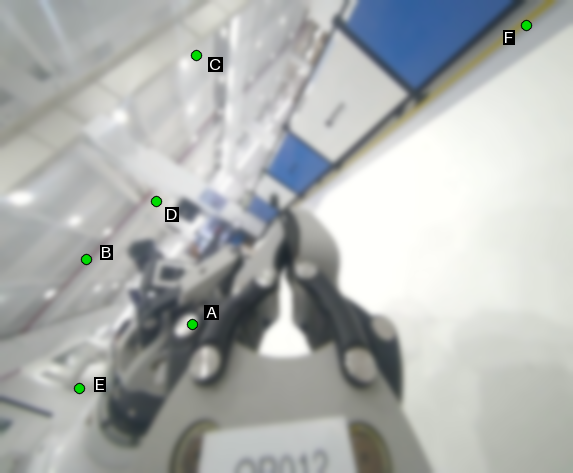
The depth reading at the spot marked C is 3.6 m.
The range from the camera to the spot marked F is 1.1 m.
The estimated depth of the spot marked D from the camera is 4.4 m.
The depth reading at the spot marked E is 3.7 m.
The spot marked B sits 4.2 m from the camera.
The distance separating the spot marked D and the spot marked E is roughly 3.8 m.
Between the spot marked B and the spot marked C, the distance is 4.7 m.
